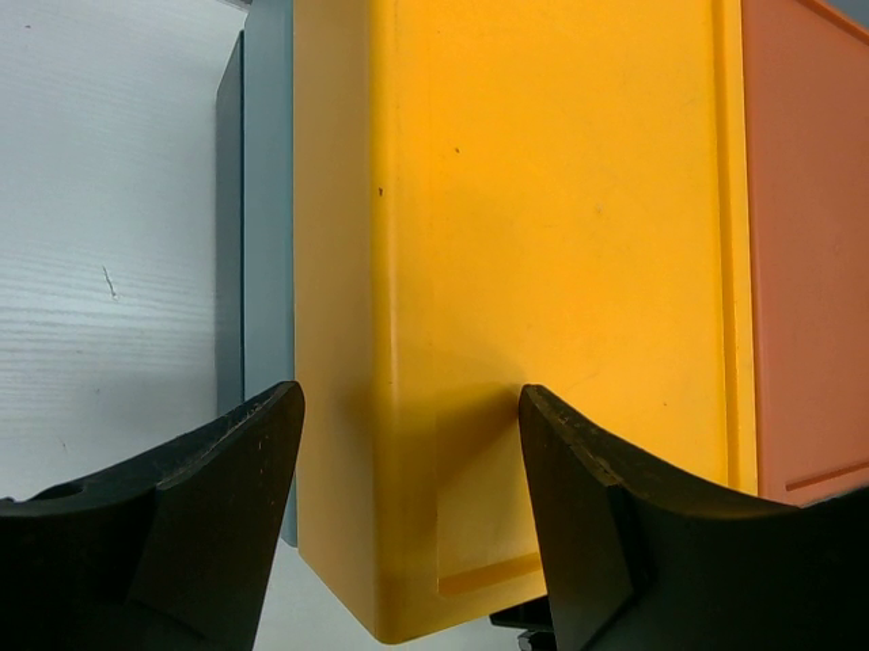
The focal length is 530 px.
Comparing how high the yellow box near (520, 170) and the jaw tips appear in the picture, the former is higher.
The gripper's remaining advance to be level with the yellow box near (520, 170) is 0.048 metres.
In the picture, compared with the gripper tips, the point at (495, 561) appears lower.
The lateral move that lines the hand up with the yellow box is 0.031 metres right.
